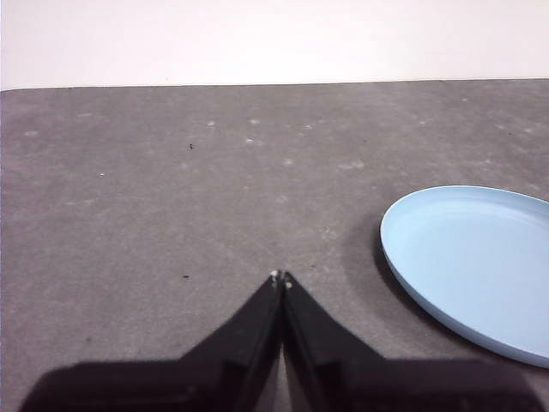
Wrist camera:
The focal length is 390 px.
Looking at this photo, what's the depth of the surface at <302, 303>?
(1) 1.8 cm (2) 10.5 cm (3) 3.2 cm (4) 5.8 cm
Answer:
(2) 10.5 cm
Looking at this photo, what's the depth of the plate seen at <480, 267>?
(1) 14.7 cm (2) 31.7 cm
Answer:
(2) 31.7 cm
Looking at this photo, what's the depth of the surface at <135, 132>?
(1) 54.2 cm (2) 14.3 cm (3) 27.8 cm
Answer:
(1) 54.2 cm
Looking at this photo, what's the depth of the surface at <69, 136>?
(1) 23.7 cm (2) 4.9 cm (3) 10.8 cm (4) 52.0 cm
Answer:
(4) 52.0 cm
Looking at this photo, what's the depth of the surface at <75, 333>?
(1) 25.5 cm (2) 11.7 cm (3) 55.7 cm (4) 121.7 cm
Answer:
(1) 25.5 cm
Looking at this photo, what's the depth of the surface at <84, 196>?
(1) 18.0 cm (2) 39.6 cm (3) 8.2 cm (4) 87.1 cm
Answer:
(2) 39.6 cm
